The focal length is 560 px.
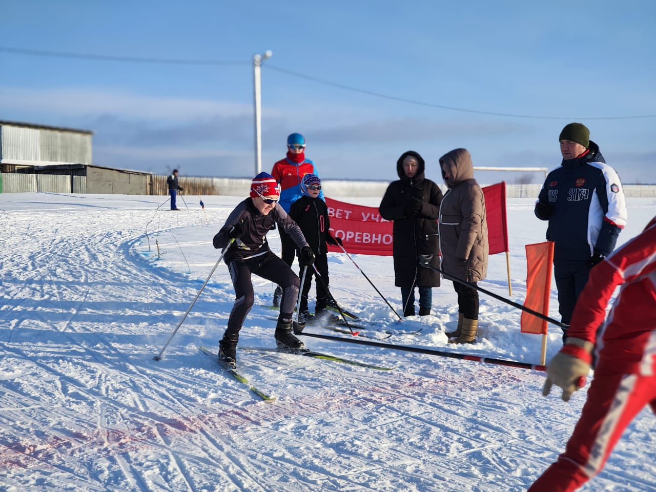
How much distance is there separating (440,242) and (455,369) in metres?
1.42

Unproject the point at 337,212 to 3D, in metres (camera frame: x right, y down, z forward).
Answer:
(0.15, -0.50, 8.38)

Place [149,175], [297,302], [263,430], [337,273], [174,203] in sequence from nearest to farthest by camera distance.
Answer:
[263,430] < [297,302] < [337,273] < [174,203] < [149,175]

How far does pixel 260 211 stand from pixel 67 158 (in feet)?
153

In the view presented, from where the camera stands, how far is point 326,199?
25.6 ft

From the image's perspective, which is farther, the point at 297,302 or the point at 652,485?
the point at 297,302

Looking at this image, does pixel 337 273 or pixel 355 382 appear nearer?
pixel 355 382

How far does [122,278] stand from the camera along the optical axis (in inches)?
349

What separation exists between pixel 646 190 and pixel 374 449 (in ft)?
166

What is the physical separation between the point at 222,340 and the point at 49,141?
4621 centimetres

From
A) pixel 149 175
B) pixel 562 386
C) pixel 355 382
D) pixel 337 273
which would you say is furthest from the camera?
pixel 149 175

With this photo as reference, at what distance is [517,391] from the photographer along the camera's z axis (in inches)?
165

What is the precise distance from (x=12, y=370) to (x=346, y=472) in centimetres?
326

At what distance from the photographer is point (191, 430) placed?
3.52 metres

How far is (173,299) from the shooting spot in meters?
7.38

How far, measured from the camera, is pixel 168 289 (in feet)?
26.2

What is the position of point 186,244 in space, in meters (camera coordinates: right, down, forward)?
(-3.36, -0.03, 13.20)

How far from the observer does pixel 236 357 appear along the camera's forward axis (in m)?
4.90

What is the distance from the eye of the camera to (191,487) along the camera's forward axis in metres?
2.80

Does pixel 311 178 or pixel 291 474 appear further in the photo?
pixel 311 178

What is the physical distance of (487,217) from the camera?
7676 millimetres

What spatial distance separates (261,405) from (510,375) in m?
2.07

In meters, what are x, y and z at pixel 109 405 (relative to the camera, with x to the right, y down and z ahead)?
(-1.55, 1.13, 3.94)
